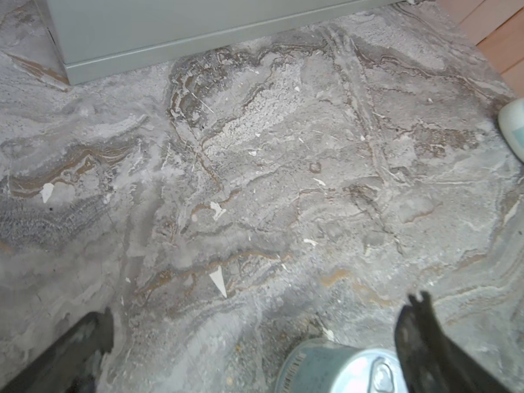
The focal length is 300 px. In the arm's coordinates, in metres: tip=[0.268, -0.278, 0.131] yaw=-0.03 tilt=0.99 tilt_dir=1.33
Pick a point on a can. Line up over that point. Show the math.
Can: at (332, 376)
Spot straight below the gripper: (191, 326)
Offset right in the picture ≈ 0.068 m
Offset up in the picture ≈ -0.023 m
Picture right, in the arm's axes = (cos(yaw), sin(yaw)) = (cos(-0.03), sin(-0.03)) = (1.000, -0.030)
Picture up, in the arm's axes = (-sin(yaw), cos(yaw)) = (0.030, 1.000)
Move = offset right × picture right + offset up × picture up = 0.068 × (1.000, -0.030) + (-0.023) × (0.030, 1.000) = (0.067, -0.025) m
Goal = tip + move = (0.268, -0.278) + (0.067, -0.025) = (0.335, -0.303) m
Distance to move = √(0.067² + (-0.025)²) = 0.072 m
Already lined up (within 0.02 m)? 0.072 ≥ 0.02, so no
